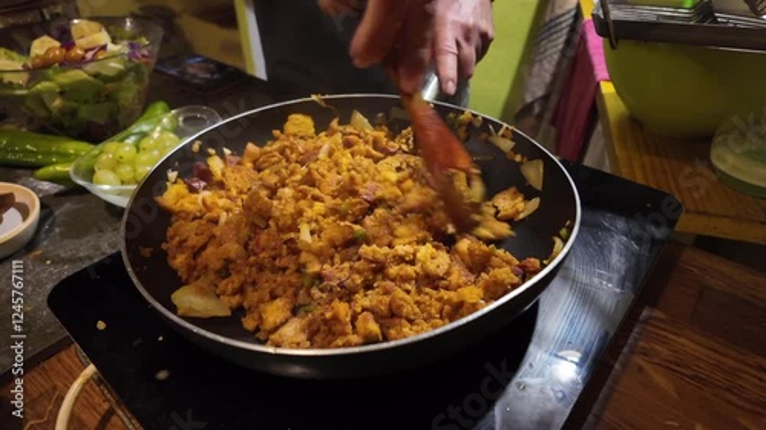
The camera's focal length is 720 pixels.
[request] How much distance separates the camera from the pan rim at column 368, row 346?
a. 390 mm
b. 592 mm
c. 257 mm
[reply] a
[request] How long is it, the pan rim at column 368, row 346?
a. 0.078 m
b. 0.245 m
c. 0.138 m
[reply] b
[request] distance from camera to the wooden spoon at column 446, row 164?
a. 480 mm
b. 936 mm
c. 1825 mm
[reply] a
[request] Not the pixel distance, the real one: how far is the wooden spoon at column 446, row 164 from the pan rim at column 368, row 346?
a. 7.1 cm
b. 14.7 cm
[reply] b
